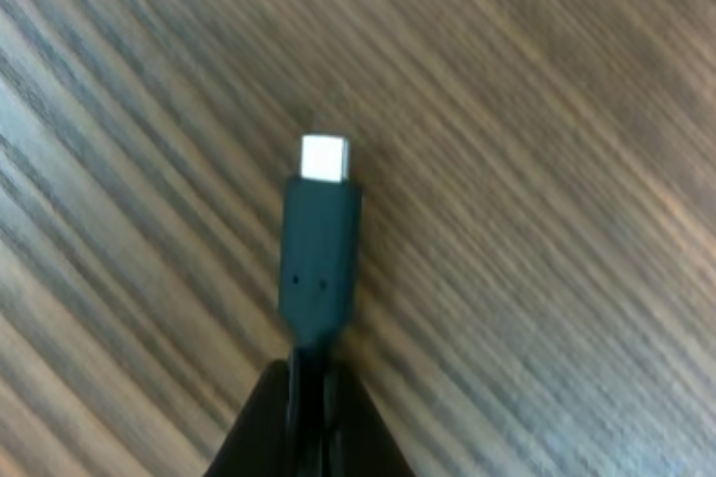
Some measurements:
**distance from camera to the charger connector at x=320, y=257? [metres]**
0.090m

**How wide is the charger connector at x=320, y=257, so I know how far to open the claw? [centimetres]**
1.2cm

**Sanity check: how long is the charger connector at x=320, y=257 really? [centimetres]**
3.5cm

